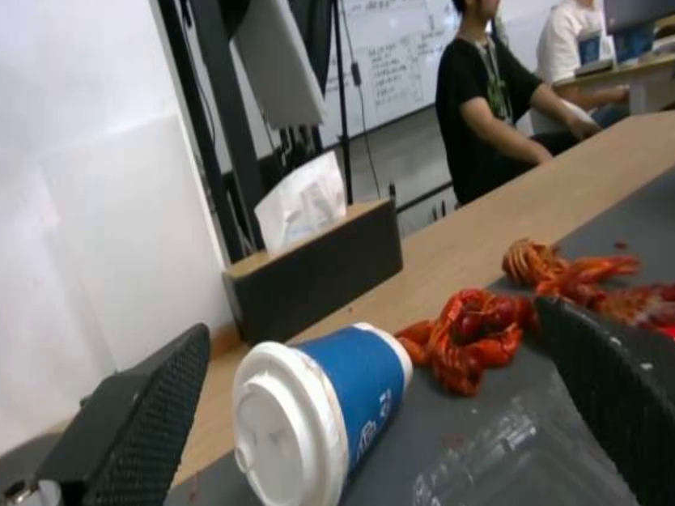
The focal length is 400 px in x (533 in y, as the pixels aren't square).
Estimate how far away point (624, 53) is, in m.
1.477
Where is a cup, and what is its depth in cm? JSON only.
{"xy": [316, 418], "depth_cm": 21.3}
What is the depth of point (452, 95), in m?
1.752
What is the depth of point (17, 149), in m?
0.448
